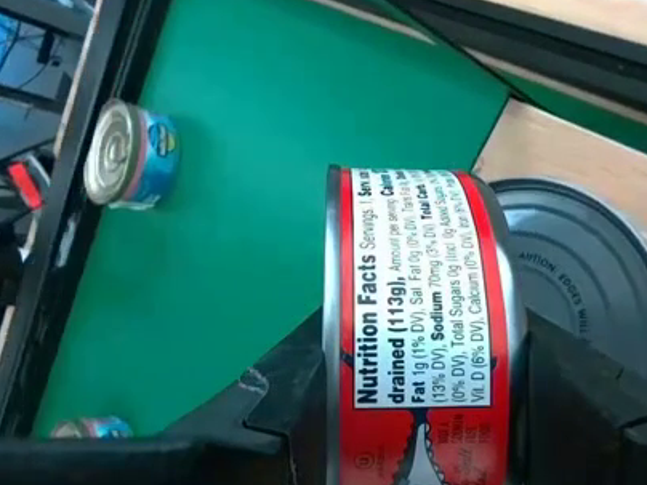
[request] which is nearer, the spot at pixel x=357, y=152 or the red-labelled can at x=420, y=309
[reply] the red-labelled can at x=420, y=309
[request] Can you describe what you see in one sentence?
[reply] A red can with a nutrition label sits between dark gripper fingers above a green surface, with other cans nearby.
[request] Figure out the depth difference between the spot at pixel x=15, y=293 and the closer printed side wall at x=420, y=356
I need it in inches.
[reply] about 19 in
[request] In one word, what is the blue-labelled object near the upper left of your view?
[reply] Can
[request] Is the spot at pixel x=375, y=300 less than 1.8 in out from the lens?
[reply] nope
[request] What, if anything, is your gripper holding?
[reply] A red-labelled can
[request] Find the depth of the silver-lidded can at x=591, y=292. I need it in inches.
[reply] about 5 in
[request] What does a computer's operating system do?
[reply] It manages the computer's hardware and lets other programs run on it.
